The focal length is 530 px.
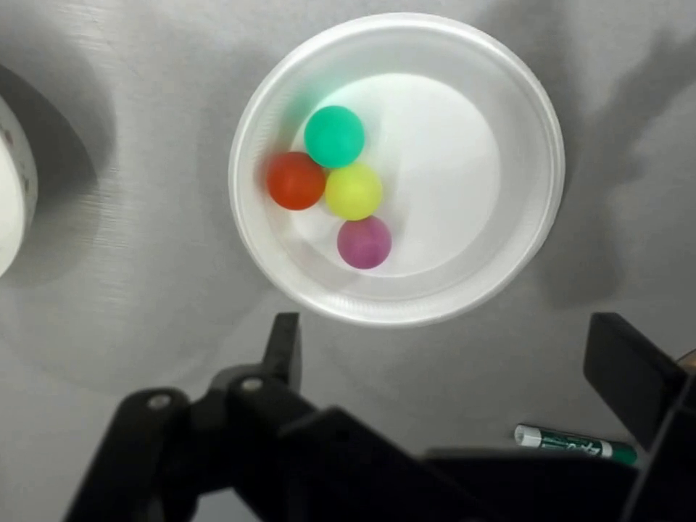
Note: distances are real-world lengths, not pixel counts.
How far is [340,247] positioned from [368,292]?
0.057 meters

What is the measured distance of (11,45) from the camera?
0.331 m

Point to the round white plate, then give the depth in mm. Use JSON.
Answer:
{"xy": [452, 162], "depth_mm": 371}

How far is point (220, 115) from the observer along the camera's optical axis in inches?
13.96

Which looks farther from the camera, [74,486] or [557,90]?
[74,486]

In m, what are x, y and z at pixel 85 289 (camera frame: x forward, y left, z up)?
(0.421, 0.210, -0.023)

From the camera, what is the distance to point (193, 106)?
0.352 metres

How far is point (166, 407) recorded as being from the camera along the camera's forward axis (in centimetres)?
10.6

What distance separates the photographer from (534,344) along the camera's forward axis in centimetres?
45.9

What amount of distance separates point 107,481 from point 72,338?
40.8cm

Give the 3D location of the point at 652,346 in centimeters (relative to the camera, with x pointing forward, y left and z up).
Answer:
(13.5, -7.6, -2.1)

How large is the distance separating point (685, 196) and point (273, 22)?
315 millimetres

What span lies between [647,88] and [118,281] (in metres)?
0.405

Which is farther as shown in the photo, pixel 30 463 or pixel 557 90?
pixel 30 463

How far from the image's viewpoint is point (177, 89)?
0.346 meters

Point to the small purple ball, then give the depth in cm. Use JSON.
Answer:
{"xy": [365, 241], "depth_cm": 36.4}

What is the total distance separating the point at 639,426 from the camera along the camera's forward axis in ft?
0.440

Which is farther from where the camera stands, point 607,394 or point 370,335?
point 370,335

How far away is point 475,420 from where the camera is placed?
0.502 meters
